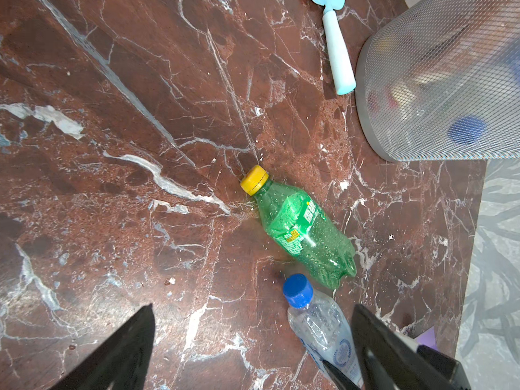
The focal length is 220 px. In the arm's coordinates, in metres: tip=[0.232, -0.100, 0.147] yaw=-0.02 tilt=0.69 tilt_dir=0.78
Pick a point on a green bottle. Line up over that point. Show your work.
Green bottle: at (306, 228)
Spot straight below the gripper: (177, 250)
Error right in the image ≈ 0.112 m
Error up in the image ≈ 0.019 m
Image right, in the arm's axes = (cos(yaw), sin(yaw)) = (cos(-0.02), sin(-0.02)) = (1.000, -0.020)
Image up, in the arm's axes = (-sin(yaw), cos(yaw)) = (0.020, 1.000)
Move = error right × image right + error up × image up = 0.112 × (1.000, -0.020) + 0.019 × (0.020, 1.000) = (0.112, 0.017) m
New position = tip + move = (0.232, -0.100) + (0.112, 0.017) = (0.344, -0.083) m
Length of the move = √(0.112² + 0.017²) = 0.113 m
Already lined up (within 0.02 m)? 0.113 ≥ 0.02, so no
